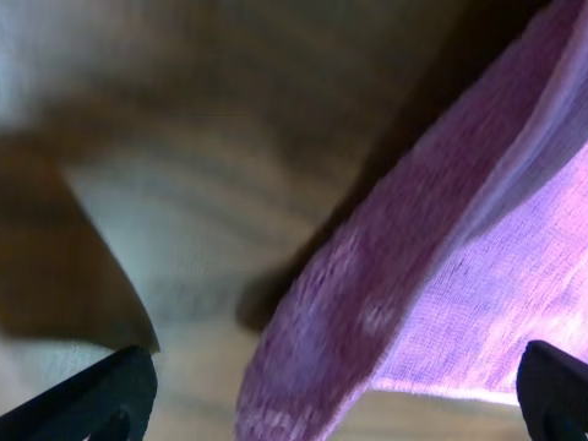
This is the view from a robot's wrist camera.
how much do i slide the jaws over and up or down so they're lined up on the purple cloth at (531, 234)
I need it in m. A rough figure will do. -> 0.07 m right / 0.01 m up
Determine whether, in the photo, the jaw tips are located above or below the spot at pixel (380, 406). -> Above
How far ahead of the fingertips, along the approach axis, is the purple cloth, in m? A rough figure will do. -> Approximately 0.05 m
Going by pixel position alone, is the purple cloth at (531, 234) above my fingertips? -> Yes
